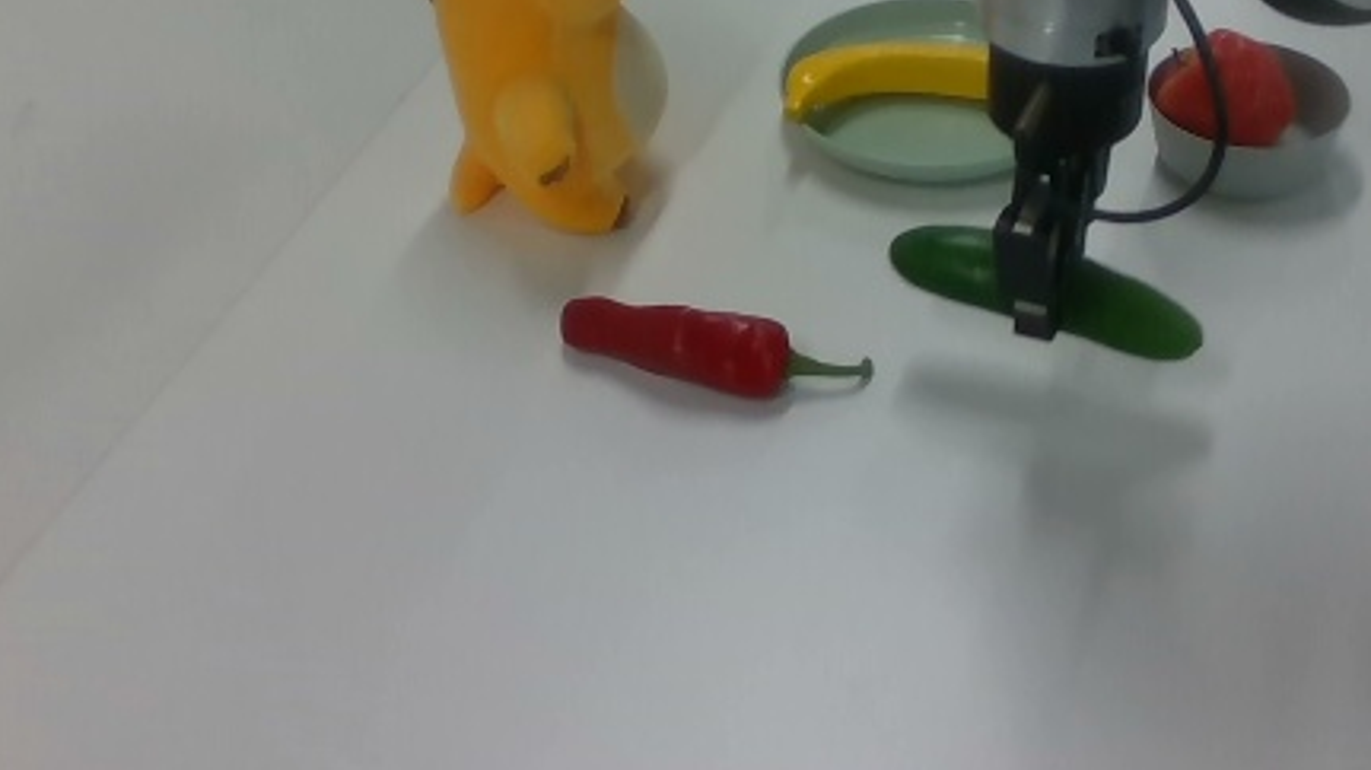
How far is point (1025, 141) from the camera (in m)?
0.917
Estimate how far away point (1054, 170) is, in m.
0.918
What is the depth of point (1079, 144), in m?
0.909
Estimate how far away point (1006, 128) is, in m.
0.923
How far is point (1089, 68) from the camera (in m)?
0.895
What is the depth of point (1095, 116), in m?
0.899
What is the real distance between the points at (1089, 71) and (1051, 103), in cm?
2.3
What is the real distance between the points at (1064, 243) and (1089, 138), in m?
0.069
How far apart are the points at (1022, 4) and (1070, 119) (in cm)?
6.6
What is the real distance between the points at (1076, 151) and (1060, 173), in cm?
1.5
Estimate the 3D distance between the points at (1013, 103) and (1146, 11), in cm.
7.9
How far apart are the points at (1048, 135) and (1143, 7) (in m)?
0.079
